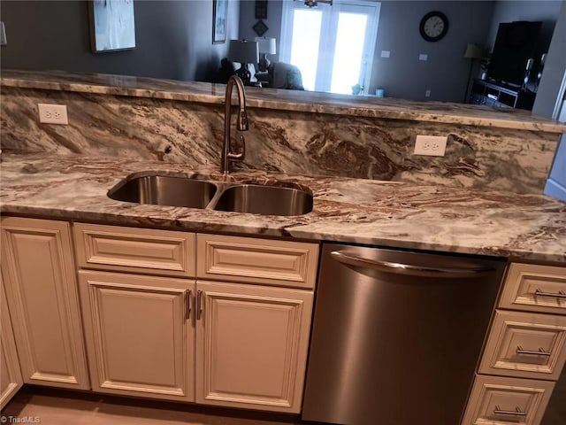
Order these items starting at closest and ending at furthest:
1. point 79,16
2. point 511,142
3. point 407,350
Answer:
1. point 407,350
2. point 511,142
3. point 79,16

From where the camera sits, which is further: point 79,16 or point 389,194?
point 79,16

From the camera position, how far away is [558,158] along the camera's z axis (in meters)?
4.34

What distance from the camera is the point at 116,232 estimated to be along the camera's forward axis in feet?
4.47

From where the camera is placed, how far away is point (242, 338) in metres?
1.50

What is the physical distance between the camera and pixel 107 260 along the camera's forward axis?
1408 millimetres

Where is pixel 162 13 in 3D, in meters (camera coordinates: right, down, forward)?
(-1.22, -2.01, 4.34)

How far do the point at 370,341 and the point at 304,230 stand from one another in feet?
1.53

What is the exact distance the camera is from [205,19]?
6.04 m

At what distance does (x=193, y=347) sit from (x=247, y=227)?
0.53 meters

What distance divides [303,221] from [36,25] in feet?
6.90

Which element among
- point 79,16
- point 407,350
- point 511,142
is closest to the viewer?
point 407,350

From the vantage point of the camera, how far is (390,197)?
65.2 inches

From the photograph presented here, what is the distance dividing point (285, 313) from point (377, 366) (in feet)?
1.23

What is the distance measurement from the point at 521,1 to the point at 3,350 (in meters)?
7.99

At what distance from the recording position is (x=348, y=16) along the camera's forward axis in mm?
8148

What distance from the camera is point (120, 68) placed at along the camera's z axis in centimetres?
360

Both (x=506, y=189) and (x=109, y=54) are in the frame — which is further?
(x=109, y=54)

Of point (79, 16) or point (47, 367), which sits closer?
point (47, 367)

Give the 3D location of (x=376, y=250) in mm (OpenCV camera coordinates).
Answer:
(286, 115, 1310)

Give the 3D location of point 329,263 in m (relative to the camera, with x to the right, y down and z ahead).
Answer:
(0.15, 0.16, 1.35)

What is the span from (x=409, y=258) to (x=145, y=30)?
3710 millimetres

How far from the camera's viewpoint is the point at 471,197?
172 centimetres
